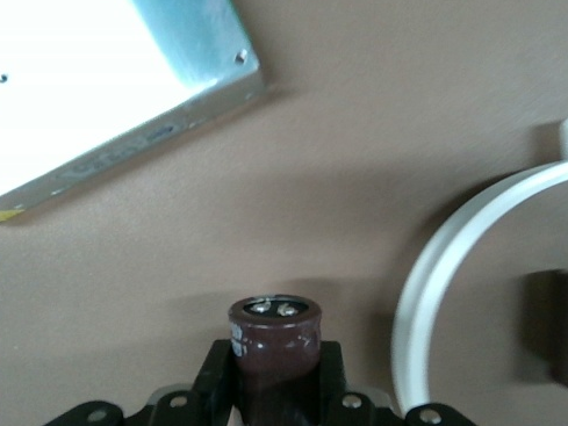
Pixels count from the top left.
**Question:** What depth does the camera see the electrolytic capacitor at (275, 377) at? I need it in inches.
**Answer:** 5.2 in

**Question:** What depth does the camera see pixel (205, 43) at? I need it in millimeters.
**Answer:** 150 mm

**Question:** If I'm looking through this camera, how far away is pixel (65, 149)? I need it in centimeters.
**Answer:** 15.3 cm

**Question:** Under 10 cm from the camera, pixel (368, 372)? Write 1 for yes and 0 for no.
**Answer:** 0

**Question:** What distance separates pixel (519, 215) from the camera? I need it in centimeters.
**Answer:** 19.2 cm

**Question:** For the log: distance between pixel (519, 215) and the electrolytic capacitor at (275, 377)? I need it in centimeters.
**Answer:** 13.0 cm

